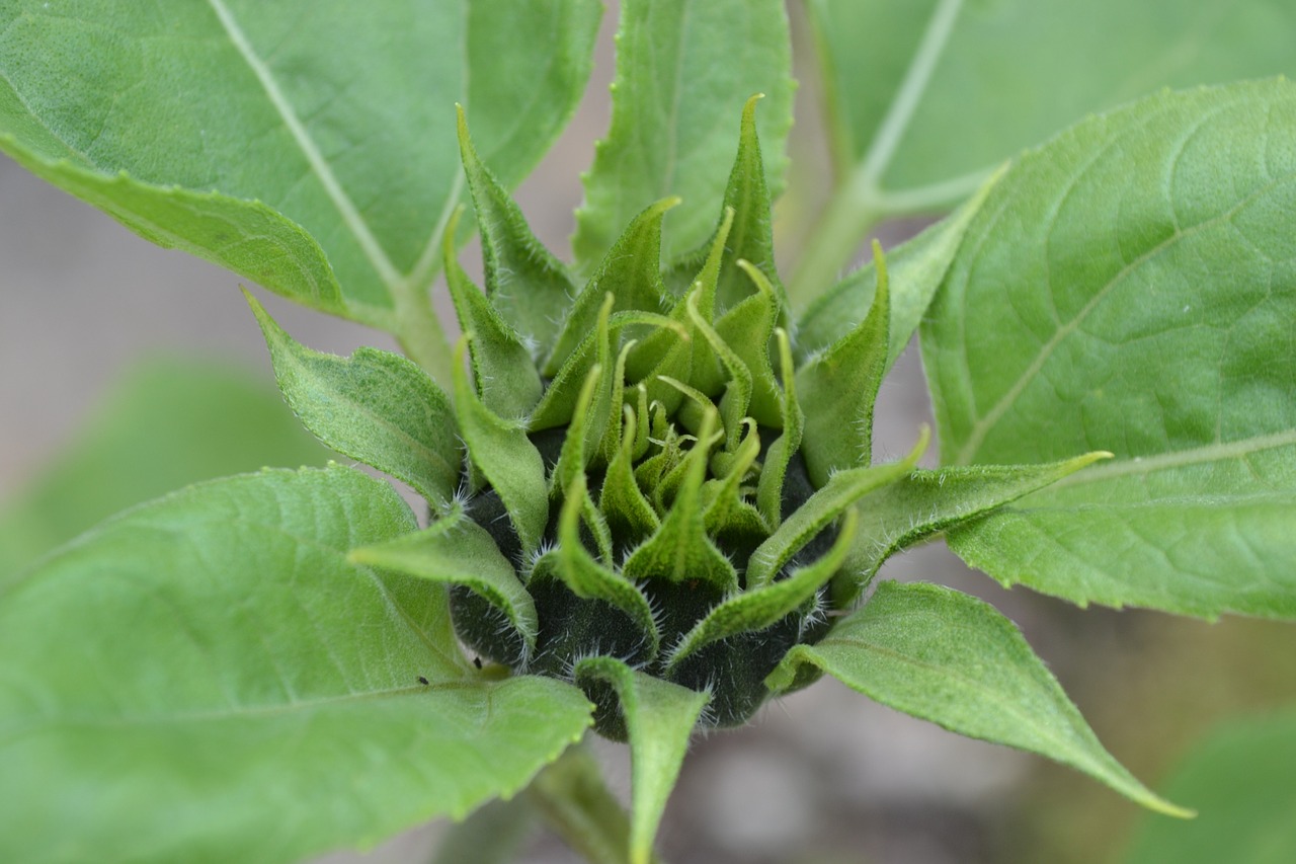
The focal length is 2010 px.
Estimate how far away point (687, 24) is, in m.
0.243
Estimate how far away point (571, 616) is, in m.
0.215
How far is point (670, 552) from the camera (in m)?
0.203
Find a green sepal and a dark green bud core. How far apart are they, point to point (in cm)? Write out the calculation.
Green sepal: pixel (961, 679), depth ~ 20.3 cm
Dark green bud core: pixel (669, 602), depth ~ 21.4 cm
Gap across the image ~ 3.0 cm
Depth gap = 21.4 - 20.3 = 1.1 cm
Straight-line distance = sqrt(gap across the image**2 + depth gap**2) = sqrt(3.0**2 + 1.1**2) = 3.2 cm
